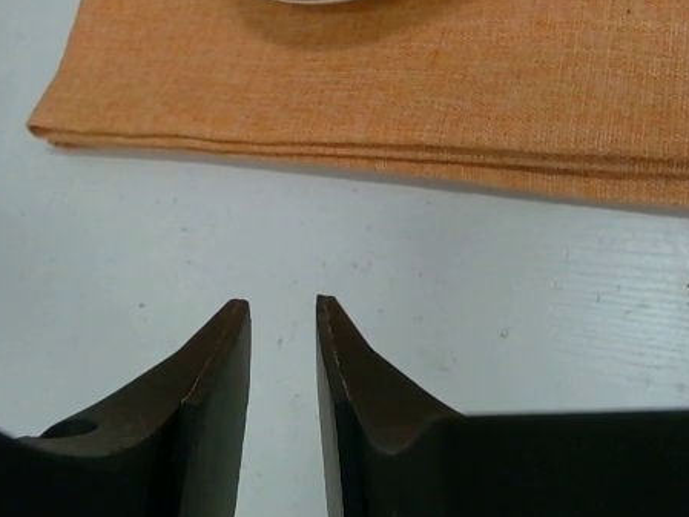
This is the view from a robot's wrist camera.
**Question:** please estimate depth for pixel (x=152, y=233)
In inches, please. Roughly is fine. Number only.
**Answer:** 14

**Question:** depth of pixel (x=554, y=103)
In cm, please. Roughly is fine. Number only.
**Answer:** 25

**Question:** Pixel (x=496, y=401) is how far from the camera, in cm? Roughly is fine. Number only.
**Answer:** 25

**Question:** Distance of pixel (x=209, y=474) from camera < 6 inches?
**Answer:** yes

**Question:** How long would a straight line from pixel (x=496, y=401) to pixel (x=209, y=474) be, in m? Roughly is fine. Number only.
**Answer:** 0.18

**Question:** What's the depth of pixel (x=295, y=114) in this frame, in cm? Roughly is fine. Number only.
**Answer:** 30

